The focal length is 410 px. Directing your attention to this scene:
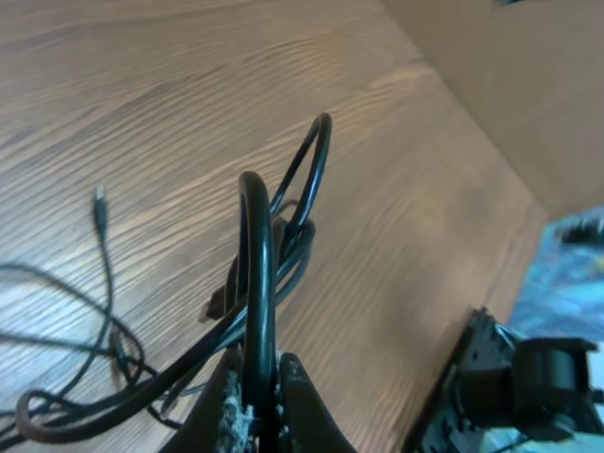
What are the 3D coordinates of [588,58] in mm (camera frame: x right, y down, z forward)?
(482, -284, 727)

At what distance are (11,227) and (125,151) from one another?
0.130 m

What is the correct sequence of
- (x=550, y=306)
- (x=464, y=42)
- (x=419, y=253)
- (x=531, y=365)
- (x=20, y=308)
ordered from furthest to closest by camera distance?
(x=550, y=306) > (x=464, y=42) > (x=419, y=253) > (x=531, y=365) > (x=20, y=308)

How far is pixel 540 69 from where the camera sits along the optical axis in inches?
30.40

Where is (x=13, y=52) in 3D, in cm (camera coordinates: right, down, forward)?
(-28.7, -17.4, 38.1)

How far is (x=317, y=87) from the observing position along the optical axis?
629 mm

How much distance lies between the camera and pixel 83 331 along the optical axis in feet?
1.057

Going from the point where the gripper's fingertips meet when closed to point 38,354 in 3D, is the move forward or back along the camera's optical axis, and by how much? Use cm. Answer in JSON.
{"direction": "forward", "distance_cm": 20.3}

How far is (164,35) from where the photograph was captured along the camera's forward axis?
1.638ft

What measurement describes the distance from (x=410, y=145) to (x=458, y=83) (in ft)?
0.856

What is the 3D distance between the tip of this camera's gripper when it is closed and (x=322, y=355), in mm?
364

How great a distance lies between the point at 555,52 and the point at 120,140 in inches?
29.36

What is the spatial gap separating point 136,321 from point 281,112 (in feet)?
1.119

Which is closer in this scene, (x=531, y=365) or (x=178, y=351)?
(x=178, y=351)

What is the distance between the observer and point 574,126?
784mm

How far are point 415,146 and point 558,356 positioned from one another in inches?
16.05

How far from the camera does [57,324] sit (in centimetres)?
31.3

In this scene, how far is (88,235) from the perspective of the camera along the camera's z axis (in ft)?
1.160

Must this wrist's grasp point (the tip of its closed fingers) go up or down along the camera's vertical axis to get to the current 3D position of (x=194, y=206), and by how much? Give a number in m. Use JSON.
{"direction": "up", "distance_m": 0.054}

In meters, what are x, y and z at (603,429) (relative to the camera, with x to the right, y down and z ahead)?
(0.247, 0.167, 0.355)

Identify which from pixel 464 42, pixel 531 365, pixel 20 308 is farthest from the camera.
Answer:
pixel 464 42

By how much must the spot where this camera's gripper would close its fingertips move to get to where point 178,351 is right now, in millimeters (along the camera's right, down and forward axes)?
(-103, 78, 263)

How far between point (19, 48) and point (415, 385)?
0.569 meters

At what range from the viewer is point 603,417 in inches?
13.97

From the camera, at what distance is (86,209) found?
0.362 m

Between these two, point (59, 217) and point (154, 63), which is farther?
point (154, 63)

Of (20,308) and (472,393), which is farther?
(472,393)
